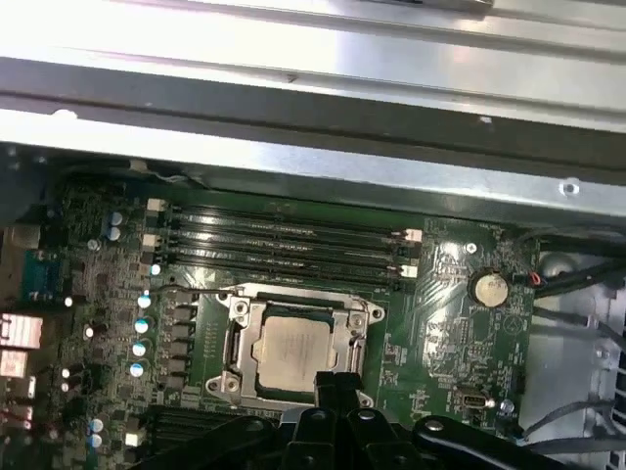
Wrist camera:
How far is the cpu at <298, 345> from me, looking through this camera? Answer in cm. 23.2 cm
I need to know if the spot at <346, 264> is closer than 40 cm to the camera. yes
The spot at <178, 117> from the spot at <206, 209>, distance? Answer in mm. 154 mm
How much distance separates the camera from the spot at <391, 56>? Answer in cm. 26.5 cm
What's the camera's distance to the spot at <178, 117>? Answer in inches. 3.4 in
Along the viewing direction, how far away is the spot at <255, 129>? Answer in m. 0.088 m
